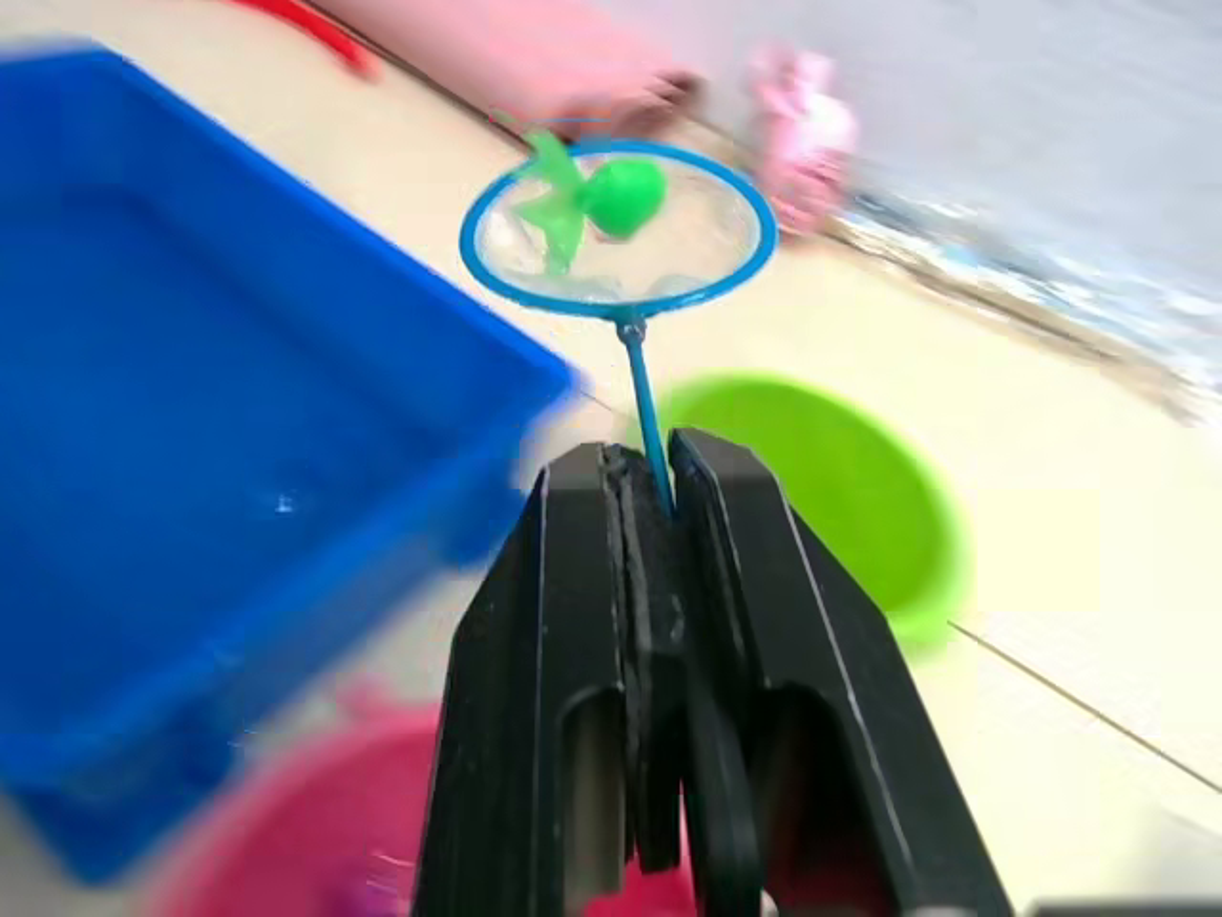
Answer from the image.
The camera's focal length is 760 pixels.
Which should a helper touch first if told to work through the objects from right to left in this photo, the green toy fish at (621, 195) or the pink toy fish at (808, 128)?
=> the pink toy fish
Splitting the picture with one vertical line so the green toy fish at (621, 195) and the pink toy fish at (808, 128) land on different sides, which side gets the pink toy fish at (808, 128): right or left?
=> right
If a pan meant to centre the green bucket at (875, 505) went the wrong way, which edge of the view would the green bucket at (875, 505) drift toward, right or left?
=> right
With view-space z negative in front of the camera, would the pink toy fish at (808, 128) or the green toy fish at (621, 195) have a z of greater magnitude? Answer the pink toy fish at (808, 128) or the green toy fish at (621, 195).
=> the pink toy fish
